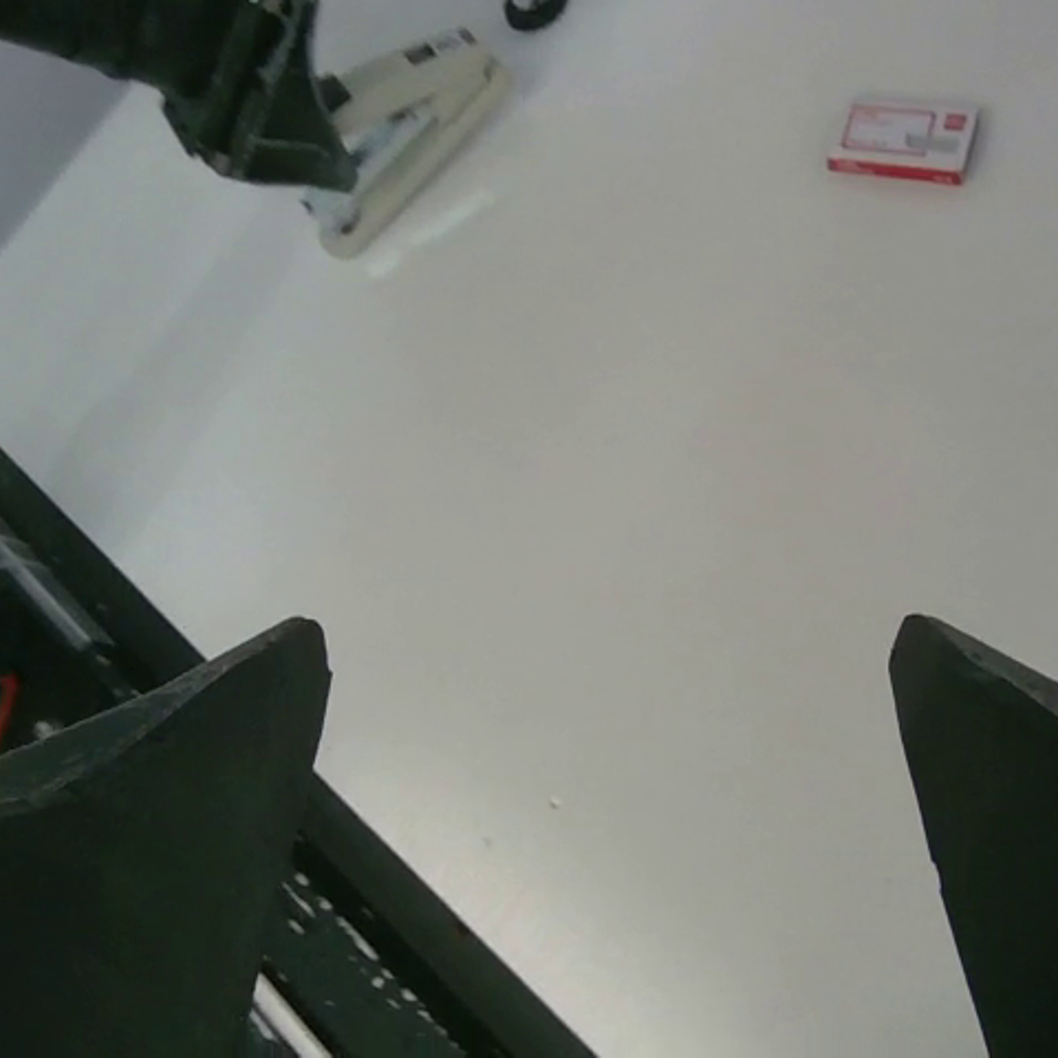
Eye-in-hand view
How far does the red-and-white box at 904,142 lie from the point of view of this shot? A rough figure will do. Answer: 0.47 m.
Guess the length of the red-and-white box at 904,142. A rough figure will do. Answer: 0.06 m.
